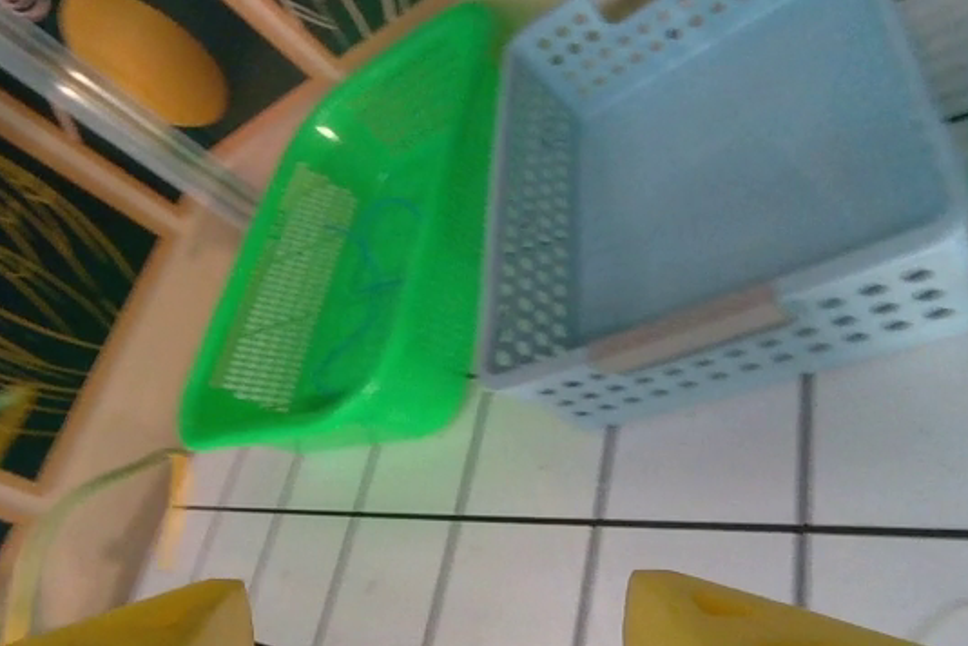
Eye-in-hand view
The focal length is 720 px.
the light blue basket at (731,195) approach depth from the jaw tips: 33.2 cm
gripper lateral delta to the light blue basket at (731,195): 17.4 cm to the right
